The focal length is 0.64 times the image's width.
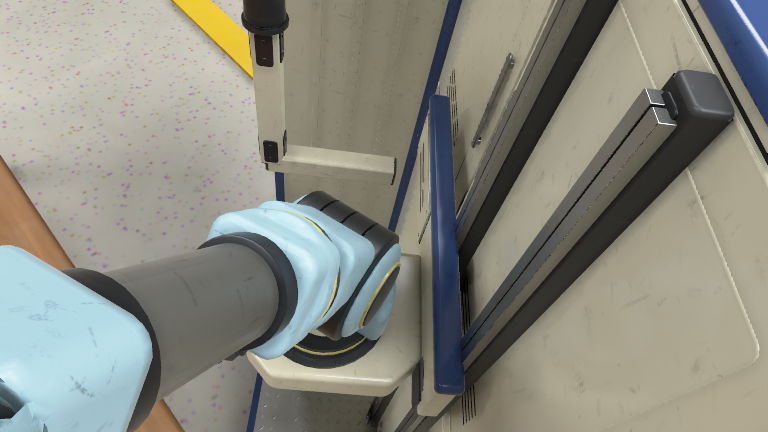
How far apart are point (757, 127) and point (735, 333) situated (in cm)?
8.4

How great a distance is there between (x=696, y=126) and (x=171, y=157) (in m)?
1.981

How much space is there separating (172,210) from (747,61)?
184.1 cm

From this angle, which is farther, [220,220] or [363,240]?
[363,240]

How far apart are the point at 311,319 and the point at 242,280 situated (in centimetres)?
8.3

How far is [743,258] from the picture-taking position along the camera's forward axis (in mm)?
200

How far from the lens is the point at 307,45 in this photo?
0.908 m

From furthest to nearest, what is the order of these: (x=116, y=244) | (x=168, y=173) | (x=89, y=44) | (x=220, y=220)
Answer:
(x=89, y=44) → (x=168, y=173) → (x=116, y=244) → (x=220, y=220)

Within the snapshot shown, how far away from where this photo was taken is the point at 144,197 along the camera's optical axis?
1.821 meters

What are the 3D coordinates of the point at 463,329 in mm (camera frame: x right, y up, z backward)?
(94, -134, -590)

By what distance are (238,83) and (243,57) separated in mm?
150

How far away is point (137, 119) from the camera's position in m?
2.023

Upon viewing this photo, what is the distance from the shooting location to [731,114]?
0.693ft

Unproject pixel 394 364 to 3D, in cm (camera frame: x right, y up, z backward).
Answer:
(1.2, -16.4, -55.3)

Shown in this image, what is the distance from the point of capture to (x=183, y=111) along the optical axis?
208.2cm

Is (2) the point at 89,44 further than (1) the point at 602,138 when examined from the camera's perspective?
Yes

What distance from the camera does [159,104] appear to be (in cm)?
208.5

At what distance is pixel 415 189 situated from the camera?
1.095m

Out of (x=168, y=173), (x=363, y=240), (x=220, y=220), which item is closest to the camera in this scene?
(x=220, y=220)

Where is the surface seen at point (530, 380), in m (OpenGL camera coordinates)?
(0.113, -0.127, -0.387)

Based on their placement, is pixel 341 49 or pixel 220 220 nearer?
pixel 220 220

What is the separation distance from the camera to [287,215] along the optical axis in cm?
35.4

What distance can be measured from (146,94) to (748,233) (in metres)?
2.283
